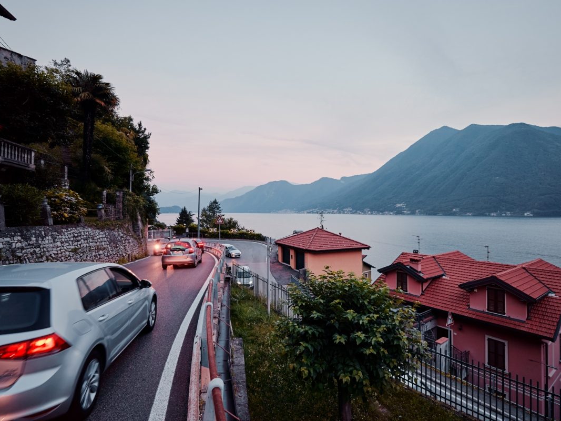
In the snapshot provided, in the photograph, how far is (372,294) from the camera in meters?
5.58

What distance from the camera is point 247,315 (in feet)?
29.7

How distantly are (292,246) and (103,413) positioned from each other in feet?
84.1

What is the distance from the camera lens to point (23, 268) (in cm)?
389

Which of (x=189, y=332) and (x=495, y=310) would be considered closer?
(x=189, y=332)

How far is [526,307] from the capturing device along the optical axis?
47.8 ft

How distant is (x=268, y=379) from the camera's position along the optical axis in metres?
6.15

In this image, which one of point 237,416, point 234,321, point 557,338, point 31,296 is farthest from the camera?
point 557,338

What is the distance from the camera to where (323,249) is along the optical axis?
85.3 ft

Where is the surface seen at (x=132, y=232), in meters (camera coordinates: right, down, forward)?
(-10.64, 1.61, 20.15)

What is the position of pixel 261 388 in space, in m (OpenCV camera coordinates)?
(-0.40, 3.71, 5.83)

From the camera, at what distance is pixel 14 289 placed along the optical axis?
306 cm

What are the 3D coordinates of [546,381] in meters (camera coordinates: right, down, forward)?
(12.89, 8.29, 13.41)

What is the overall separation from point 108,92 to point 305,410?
90.4 ft

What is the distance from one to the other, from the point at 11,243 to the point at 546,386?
22.9m

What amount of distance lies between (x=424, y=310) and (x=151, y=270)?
1726 centimetres

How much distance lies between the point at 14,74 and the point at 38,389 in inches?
1035

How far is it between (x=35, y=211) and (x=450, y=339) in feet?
72.1

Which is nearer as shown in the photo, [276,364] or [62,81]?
[276,364]

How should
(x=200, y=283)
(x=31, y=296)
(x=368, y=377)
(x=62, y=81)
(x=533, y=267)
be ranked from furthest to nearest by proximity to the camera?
(x=62, y=81), (x=533, y=267), (x=200, y=283), (x=368, y=377), (x=31, y=296)

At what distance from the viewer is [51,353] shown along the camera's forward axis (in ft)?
9.22

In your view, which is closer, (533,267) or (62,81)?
(533,267)

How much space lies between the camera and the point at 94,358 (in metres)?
3.47
